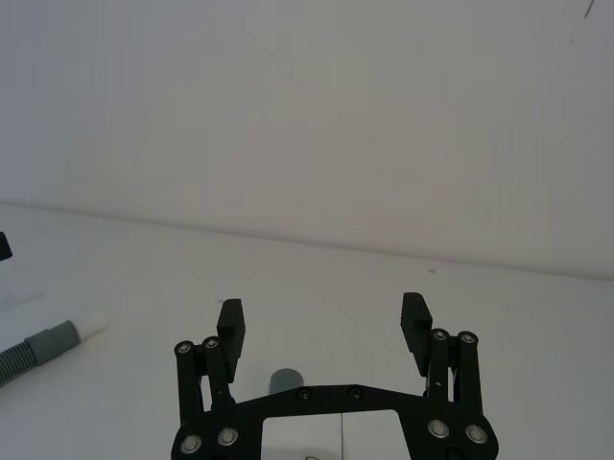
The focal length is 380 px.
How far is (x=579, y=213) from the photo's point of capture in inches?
21.55

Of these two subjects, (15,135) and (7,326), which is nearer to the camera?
(7,326)

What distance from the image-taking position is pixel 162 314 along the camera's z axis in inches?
17.48

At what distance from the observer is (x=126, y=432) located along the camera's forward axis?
0.996 feet

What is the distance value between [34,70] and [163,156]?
8.75 inches

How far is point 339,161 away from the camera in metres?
0.554

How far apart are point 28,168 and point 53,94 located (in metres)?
0.151

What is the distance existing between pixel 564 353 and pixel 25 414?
0.555m

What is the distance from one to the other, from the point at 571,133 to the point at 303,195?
37.6cm

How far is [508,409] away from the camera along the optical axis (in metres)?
0.367

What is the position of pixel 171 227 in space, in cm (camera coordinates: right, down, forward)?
(-22.4, -0.4, 61.4)

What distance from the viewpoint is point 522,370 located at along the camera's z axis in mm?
412

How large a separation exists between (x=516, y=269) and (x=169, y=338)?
514mm

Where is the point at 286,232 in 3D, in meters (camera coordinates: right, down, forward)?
(-0.037, 0.004, 0.625)

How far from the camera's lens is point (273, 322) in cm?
45.3

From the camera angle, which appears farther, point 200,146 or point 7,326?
point 200,146

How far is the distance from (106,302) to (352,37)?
0.449 m

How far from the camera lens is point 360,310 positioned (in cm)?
48.5

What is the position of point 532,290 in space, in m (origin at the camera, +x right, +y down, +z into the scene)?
(0.326, 0.089, 0.544)

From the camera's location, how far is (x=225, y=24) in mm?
495
